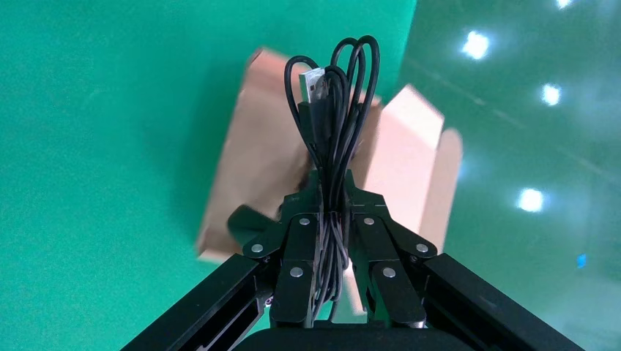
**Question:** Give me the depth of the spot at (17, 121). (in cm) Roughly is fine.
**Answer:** 30 centimetres

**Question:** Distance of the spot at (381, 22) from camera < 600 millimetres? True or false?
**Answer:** true

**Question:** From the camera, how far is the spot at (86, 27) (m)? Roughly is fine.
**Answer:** 0.32 metres

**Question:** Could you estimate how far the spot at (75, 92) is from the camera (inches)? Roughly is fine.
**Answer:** 13 inches

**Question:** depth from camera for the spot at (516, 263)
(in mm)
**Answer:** 654 millimetres

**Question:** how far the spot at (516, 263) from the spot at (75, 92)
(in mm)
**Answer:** 787 millimetres

